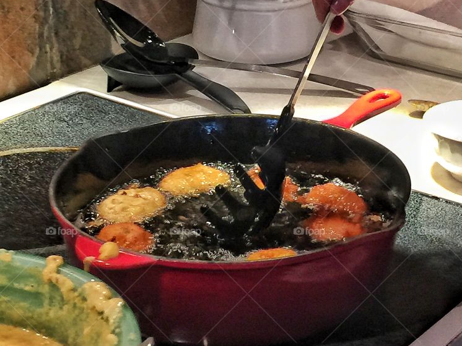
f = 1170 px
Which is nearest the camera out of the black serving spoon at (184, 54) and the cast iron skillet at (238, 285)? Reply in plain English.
Of the black serving spoon at (184, 54) and the cast iron skillet at (238, 285), nearest the camera position is the cast iron skillet.
